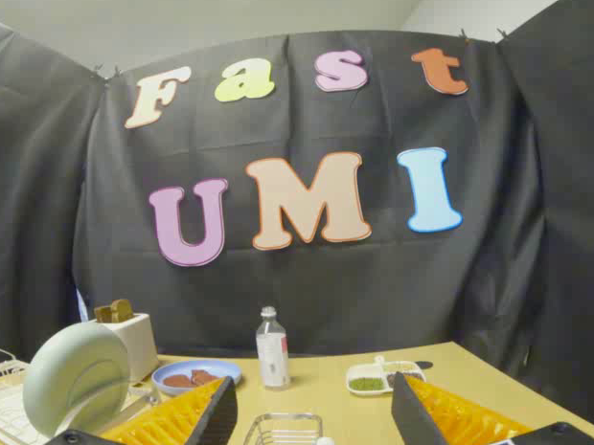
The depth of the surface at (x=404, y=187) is 899 mm.
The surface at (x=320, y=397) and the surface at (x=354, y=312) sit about 398 mm from each other.
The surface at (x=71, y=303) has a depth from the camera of 961 mm.
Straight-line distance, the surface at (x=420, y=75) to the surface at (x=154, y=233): 1134 mm.
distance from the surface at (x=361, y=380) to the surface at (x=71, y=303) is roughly 1111 mm
